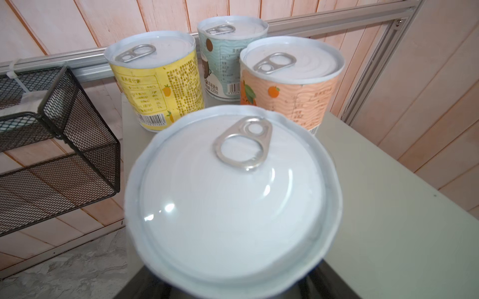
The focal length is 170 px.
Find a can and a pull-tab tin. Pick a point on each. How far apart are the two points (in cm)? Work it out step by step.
Can: at (152, 59), depth ≈ 13.3 cm
Pull-tab tin: at (240, 129), depth ≈ 7.7 cm
Difference across the image ≈ 9.0 cm
Depth difference = 13.3 − 7.7 = 5.6 cm
Total distance = √(difference across the image² + depth difference²) = √(9.0² + 5.6²) = 10.6 cm
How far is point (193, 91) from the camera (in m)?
0.16
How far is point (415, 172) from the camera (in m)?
0.55
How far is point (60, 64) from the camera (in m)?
0.22
